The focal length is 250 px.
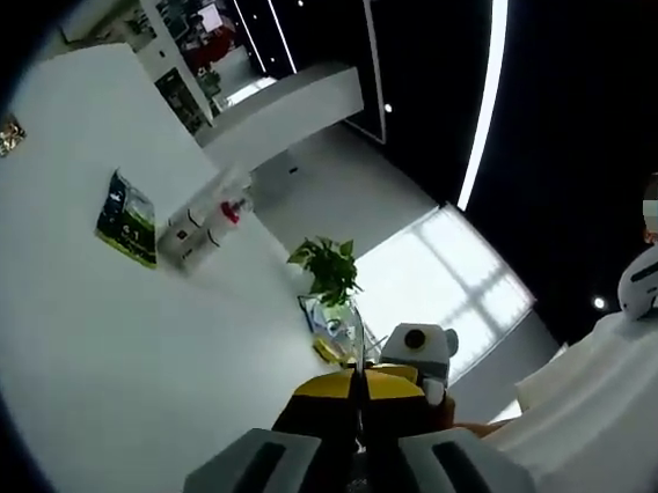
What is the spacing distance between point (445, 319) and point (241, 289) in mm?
2342

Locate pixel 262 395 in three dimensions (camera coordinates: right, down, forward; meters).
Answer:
(-0.116, 0.240, 0.337)

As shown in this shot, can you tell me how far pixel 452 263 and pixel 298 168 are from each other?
253.7 cm

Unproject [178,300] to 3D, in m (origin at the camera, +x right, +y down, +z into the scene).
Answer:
(-0.225, 0.075, 0.308)

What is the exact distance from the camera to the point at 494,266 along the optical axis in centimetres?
239.4

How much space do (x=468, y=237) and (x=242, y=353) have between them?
115.02 inches

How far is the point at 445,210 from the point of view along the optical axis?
2856 millimetres

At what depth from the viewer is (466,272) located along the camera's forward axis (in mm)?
2456

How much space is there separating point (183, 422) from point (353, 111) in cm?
342.3

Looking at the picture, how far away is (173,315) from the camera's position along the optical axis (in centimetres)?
27.5

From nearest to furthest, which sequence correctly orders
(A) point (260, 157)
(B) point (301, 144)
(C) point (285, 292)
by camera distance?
(C) point (285, 292) < (A) point (260, 157) < (B) point (301, 144)

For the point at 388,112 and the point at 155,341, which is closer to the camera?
the point at 155,341

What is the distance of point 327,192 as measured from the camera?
3.257 meters

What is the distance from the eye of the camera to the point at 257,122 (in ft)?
8.048

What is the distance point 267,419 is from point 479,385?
254.6 centimetres

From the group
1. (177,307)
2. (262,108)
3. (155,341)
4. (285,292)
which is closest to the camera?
(155,341)

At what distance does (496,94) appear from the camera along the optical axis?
1157 mm

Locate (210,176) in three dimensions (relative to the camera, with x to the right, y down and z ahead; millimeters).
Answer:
(-494, -289, 898)

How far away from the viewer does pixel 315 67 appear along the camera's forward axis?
8.524ft

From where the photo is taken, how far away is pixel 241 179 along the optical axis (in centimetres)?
37.9

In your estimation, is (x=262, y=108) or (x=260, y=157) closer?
(x=262, y=108)

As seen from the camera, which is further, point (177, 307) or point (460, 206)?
point (460, 206)

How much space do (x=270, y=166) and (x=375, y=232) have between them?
2.025 m
